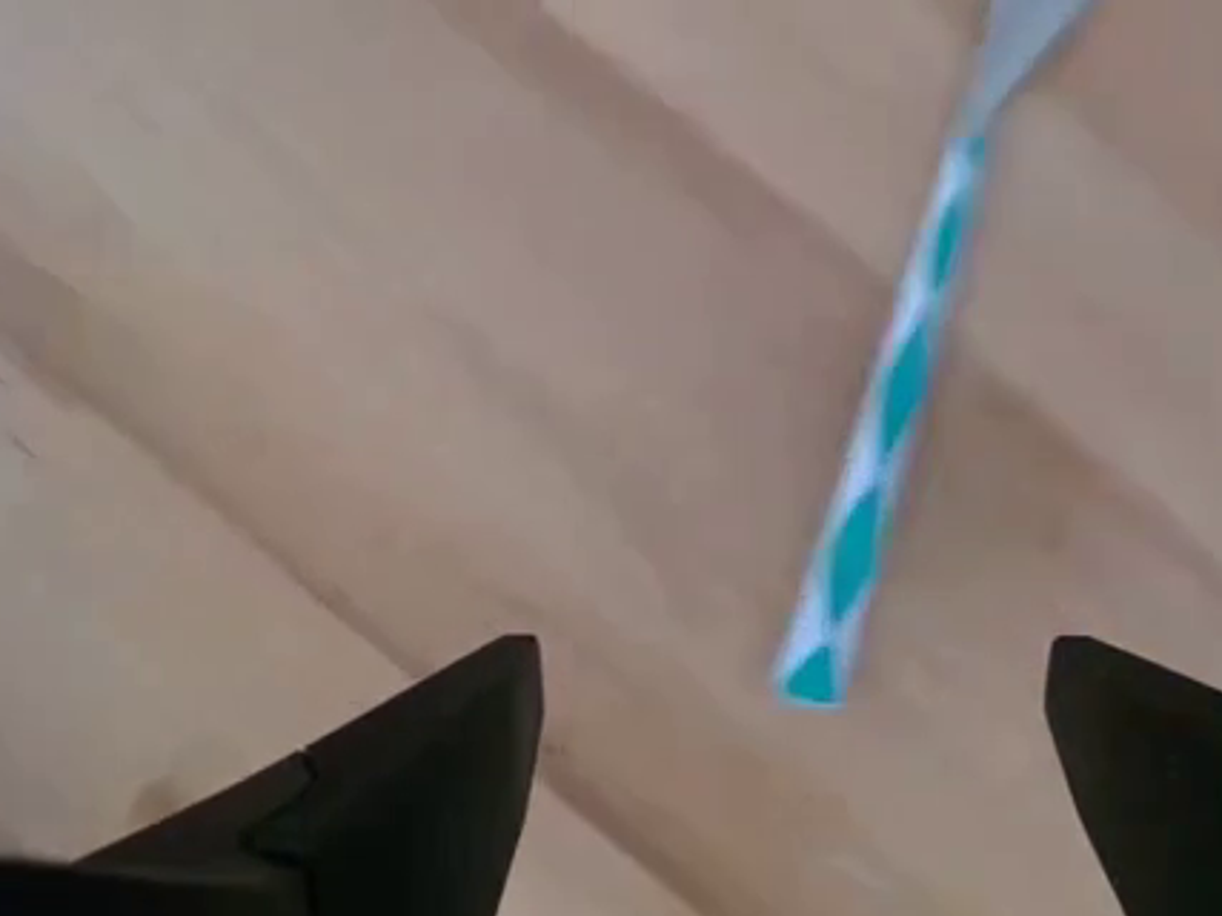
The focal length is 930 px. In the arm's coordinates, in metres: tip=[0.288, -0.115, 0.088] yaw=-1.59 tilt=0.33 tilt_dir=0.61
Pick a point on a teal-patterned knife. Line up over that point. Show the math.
Teal-patterned knife: at (871, 499)
Going straight down, the gripper lands at: (848, 580)
Error right in the image ≈ 0.005 m
Error up in the image ≈ 0.017 m
Image right, in the arm's axes = (cos(yaw), sin(yaw)) = (cos(-1.59), sin(-1.59)) = (-0.019, -1.000)
Image up, in the arm's axes = (-sin(yaw), cos(yaw)) = (1.000, -0.019)
Move = error right × image right + error up × image up = 0.005 × (-0.019, -1.000) + 0.017 × (1.000, -0.019) = (0.017, -0.005) m
Target = tip + move = (0.288, -0.115) + (0.017, -0.005) = (0.305, -0.120) m
Distance to move = √(0.017² + (-0.005)²) = 0.018 m
Lined up already (within 0.02 m)? 0.018 < 0.02, so yes
